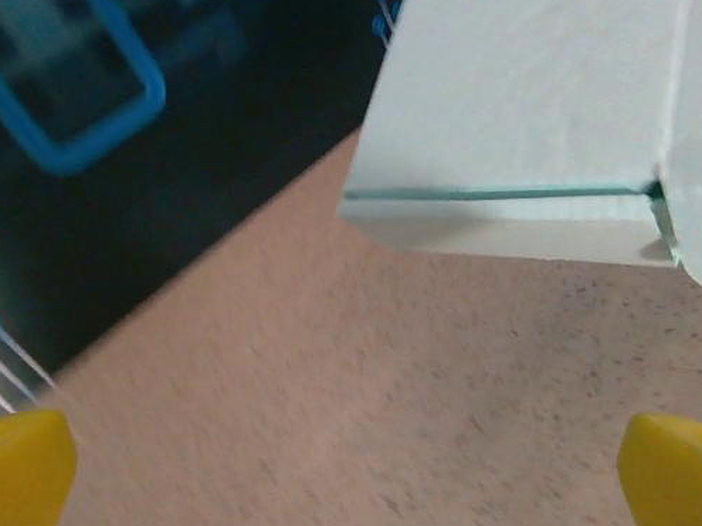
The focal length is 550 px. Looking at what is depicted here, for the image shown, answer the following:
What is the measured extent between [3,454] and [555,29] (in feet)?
0.569

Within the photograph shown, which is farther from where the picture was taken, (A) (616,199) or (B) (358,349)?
(B) (358,349)

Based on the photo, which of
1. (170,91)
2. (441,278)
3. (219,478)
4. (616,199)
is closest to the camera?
(616,199)

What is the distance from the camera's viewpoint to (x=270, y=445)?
1.051 feet

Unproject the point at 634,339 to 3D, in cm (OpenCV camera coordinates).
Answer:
(13.7, 3.7, 27.2)

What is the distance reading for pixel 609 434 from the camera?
0.241m

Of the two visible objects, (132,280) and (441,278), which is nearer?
(441,278)

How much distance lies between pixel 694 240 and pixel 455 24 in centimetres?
10.9

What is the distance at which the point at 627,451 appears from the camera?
9.4 cm

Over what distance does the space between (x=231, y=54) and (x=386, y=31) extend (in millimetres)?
206

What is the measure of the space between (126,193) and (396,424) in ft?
1.112

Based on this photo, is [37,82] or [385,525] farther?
[37,82]

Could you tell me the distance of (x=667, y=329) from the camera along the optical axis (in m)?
0.268

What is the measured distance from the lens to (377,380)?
12.75 inches

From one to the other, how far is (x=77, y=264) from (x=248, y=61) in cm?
25.5

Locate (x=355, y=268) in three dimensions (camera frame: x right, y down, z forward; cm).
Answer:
(0.3, 0.4, 42.3)

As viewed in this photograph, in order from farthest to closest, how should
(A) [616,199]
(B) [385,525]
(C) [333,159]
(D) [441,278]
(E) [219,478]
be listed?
1. (C) [333,159]
2. (D) [441,278]
3. (E) [219,478]
4. (B) [385,525]
5. (A) [616,199]

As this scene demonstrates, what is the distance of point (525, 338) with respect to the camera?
0.302m

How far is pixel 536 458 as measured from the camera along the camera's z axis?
247 mm

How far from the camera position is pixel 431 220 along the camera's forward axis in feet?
0.565

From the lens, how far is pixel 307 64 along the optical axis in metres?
0.587

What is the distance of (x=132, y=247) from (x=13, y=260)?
9.8cm

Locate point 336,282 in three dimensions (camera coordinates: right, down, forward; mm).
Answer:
(-11, 15, 419)
